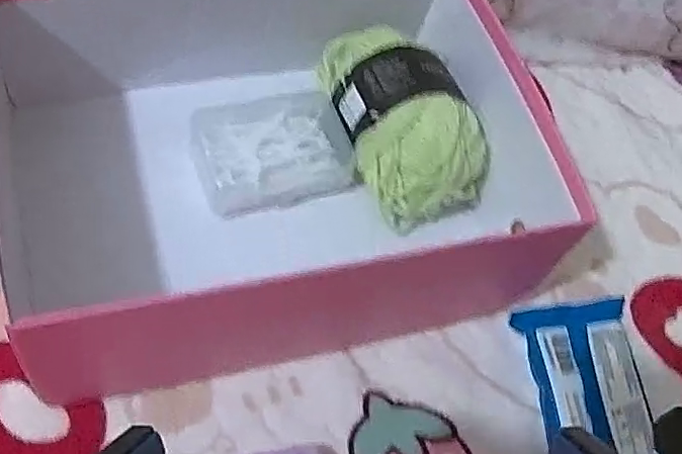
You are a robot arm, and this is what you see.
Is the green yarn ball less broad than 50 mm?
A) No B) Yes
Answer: A) No
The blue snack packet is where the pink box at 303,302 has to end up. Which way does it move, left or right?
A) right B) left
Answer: A) right
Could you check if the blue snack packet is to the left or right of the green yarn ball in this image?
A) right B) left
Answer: A) right
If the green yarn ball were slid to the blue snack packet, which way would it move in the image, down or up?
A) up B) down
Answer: B) down
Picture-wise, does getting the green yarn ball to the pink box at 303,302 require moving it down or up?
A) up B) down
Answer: B) down
